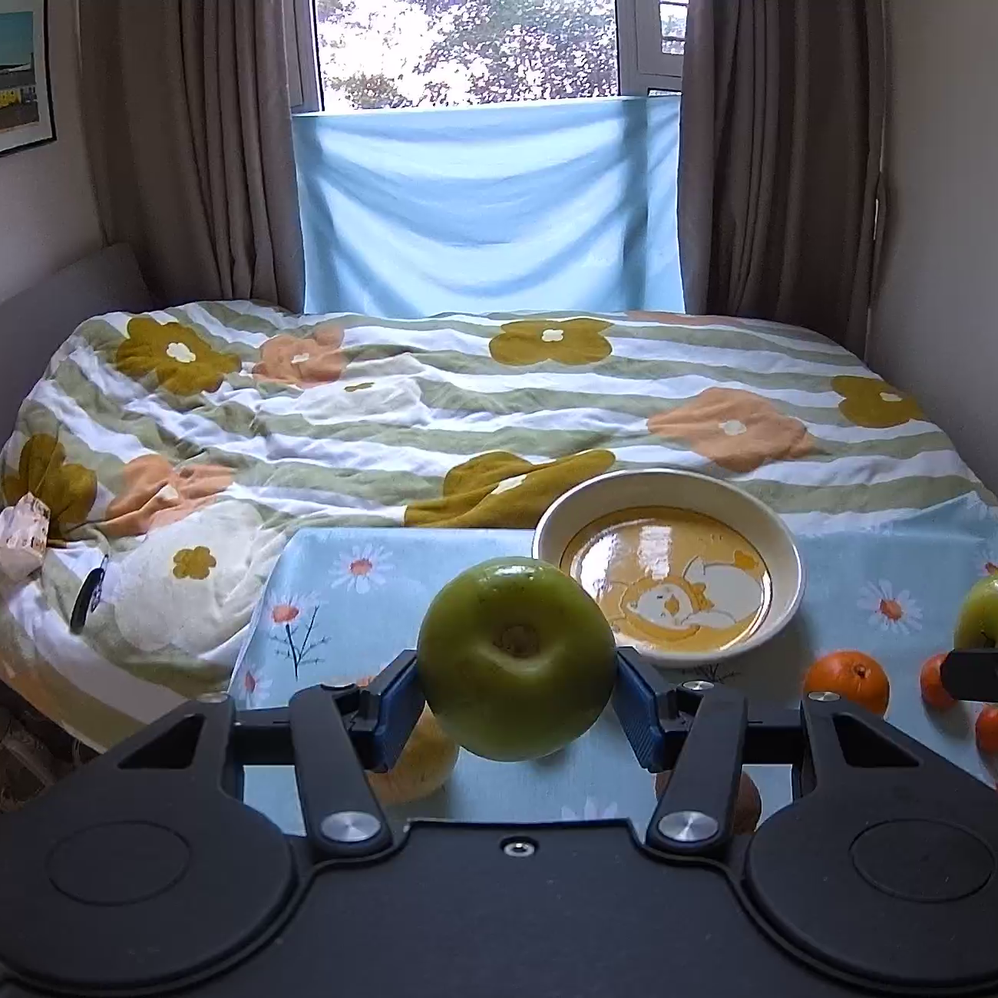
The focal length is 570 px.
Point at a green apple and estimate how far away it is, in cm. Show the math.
Location: (517, 656)
Endpoints: (464, 571), (564, 744)
Size in pixels = √((564 - 464)² + (744 - 571)²) = 200 px
True size ≈ 4.5 cm
Depth = focal length · true size / size in pixels = 570 · 4.5 / 200 = 12.8 cm
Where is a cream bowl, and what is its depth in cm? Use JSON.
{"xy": [576, 514], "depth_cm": 45.4}
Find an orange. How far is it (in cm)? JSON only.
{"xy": [850, 673], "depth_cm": 29.3}
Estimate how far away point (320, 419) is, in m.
1.012
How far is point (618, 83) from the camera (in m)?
1.185
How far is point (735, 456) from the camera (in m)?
0.834
